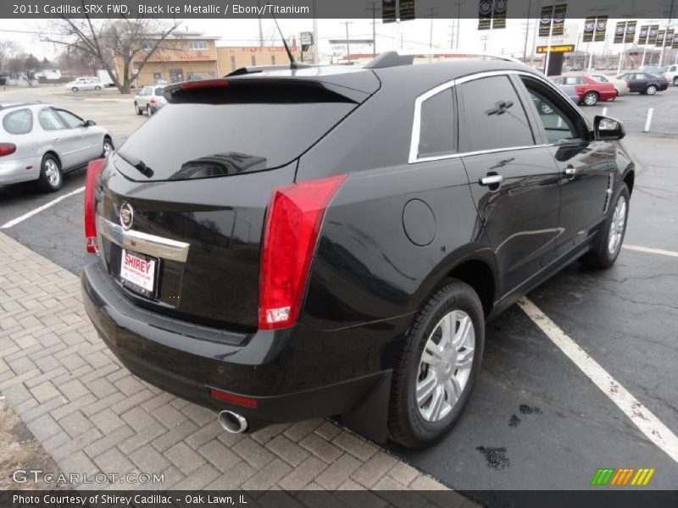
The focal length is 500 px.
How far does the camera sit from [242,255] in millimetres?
1872

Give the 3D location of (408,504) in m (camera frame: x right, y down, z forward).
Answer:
(0.30, 1.09, 2.18)

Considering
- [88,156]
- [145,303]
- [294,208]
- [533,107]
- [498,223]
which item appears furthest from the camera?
[88,156]

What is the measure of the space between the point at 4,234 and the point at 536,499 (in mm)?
6801

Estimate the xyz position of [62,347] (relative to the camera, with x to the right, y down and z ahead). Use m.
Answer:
(-1.95, 0.66, 3.53)

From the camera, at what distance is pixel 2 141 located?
7.75 meters

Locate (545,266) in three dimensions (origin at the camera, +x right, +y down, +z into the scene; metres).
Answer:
(1.41, 0.08, 3.42)

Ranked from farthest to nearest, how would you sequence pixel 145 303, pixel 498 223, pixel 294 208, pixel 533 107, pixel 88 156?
pixel 88 156
pixel 533 107
pixel 498 223
pixel 145 303
pixel 294 208

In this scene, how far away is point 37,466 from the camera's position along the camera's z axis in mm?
2461

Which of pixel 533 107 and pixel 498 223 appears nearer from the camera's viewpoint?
pixel 498 223

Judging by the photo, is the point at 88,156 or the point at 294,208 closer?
the point at 294,208

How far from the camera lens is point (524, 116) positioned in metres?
3.16

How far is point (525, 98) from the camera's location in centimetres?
321

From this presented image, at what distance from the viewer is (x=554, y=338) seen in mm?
3527

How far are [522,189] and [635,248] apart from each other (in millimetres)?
3353

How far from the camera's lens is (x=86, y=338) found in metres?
3.64

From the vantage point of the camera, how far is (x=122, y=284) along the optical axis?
237 centimetres

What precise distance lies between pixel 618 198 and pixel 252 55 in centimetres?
8180

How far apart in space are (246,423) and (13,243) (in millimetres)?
5388

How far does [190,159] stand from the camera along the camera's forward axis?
219 cm

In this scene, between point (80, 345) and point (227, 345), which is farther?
point (80, 345)

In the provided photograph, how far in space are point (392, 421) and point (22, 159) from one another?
26.5 ft

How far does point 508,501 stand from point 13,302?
4.16 m
